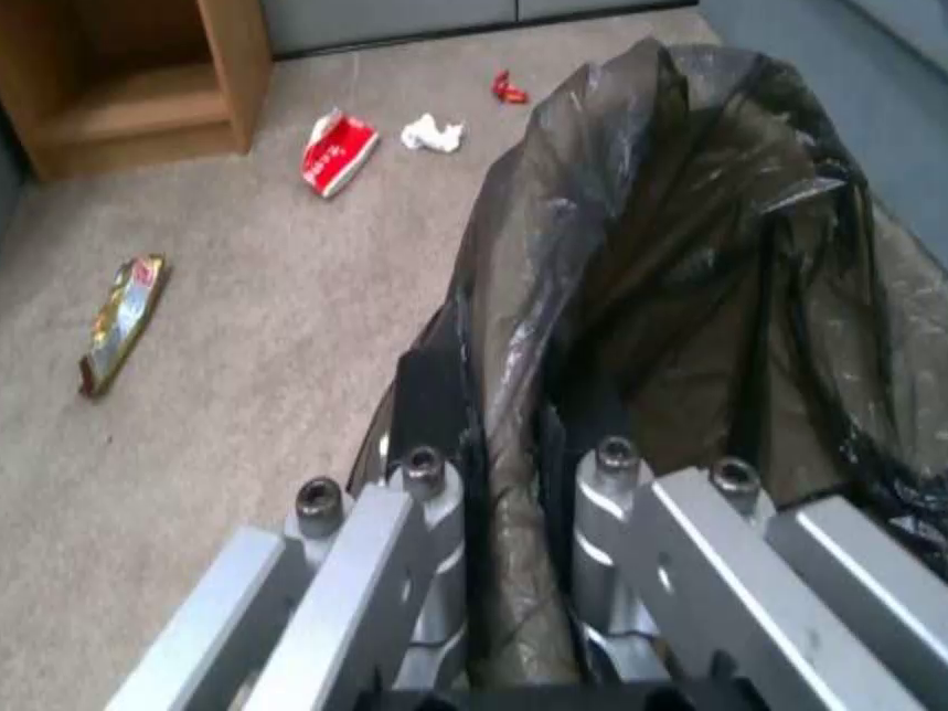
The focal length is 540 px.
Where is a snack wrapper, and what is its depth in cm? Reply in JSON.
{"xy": [126, 311], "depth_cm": 76.6}
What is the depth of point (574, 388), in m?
0.12
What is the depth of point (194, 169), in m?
1.01
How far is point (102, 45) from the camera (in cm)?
118.6
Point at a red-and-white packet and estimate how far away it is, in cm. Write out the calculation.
Position in the image: (343, 140)
Edge pixels: (311, 186), (356, 119)
Apparent size = √((356 − 311)² + (186 − 119)²) = 81 px
True size ≈ 14.6 cm
Distance = focal length × true size ÷ apparent size = 540 × 14.6 ÷ 81 = 97.3 cm
